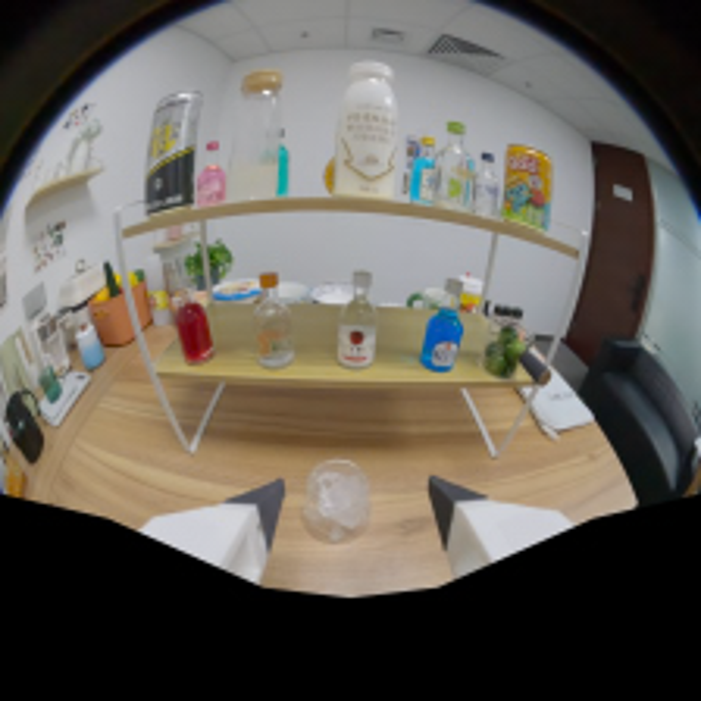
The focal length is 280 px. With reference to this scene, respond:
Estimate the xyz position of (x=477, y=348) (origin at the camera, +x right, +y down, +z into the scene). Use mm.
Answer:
(170, -5, 342)

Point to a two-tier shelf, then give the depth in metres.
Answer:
(336, 373), 0.280 metres

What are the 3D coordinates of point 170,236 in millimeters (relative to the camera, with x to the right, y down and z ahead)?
(-962, -622, 1125)

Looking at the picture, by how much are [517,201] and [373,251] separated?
1.882 meters

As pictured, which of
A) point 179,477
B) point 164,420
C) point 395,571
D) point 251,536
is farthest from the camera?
point 164,420

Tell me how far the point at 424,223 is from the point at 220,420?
1.961 metres

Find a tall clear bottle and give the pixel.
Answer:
(261, 136)

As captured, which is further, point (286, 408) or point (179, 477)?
point (286, 408)

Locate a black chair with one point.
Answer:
(649,411)

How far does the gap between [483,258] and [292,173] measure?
64.65 inches

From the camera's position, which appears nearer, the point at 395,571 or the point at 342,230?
the point at 395,571

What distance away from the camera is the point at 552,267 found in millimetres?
2000

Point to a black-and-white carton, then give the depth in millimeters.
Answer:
(170, 154), 153 millimeters

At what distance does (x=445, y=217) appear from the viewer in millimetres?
190

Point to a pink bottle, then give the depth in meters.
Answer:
(211,173), 0.259 meters

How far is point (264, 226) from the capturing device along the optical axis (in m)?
1.830

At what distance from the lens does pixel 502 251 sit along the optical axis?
1957 mm

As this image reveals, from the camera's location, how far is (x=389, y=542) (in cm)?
26.3

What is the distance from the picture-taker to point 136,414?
0.390m

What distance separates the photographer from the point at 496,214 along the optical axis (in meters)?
0.289

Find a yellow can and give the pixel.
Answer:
(527, 186)

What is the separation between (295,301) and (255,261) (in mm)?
1589

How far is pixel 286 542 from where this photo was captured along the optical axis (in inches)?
10.07
